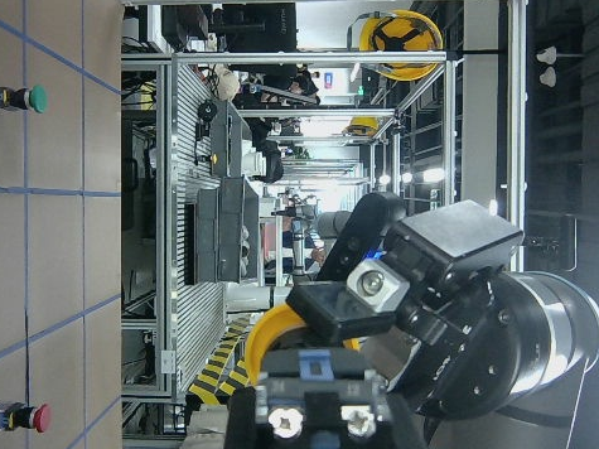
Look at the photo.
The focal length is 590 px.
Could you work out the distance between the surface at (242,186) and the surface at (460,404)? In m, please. Approximately 1.794 metres.
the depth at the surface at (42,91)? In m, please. About 0.816 metres.
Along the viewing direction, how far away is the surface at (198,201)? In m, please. About 2.023 metres from the camera.
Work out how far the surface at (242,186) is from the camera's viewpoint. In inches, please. I'd say 81.0 inches.
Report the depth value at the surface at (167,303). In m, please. It's about 1.737 metres away.
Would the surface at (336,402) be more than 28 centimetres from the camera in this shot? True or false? False.
